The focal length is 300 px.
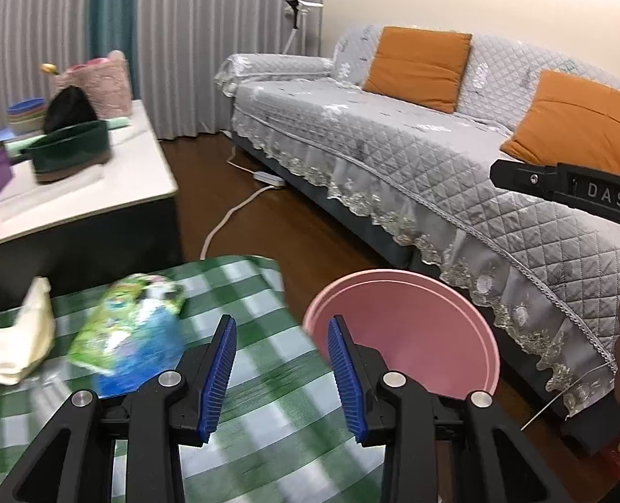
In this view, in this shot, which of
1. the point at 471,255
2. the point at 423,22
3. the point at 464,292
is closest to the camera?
the point at 471,255

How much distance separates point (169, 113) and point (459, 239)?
1983mm

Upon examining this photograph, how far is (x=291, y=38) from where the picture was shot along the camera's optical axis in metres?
1.748

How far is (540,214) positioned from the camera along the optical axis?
0.408 meters

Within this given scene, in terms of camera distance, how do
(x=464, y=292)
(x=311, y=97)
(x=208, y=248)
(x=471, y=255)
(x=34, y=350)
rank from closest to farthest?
(x=34, y=350) → (x=471, y=255) → (x=464, y=292) → (x=208, y=248) → (x=311, y=97)

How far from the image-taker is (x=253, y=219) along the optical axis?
104.6 cm

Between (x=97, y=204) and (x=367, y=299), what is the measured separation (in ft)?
1.231

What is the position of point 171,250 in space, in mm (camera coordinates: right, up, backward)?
(-160, 1, -323)

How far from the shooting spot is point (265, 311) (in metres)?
0.297

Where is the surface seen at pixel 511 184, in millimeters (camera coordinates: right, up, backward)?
(126, 41, -153)

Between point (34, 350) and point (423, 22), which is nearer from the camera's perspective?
point (34, 350)

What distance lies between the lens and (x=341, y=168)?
850 mm

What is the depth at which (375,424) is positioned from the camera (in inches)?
2.57

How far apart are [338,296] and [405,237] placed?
0.381 meters

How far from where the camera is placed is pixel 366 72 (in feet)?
4.719

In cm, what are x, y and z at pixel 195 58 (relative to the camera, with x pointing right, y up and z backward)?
(-74.9, 132.0, -162.2)

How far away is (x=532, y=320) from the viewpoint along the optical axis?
0.446 meters

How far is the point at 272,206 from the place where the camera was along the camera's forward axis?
1134 millimetres

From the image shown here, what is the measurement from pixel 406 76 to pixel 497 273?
101.9 cm

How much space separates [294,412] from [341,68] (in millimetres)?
1884

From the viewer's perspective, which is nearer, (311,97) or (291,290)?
(291,290)

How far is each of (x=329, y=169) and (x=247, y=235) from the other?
1.106 feet
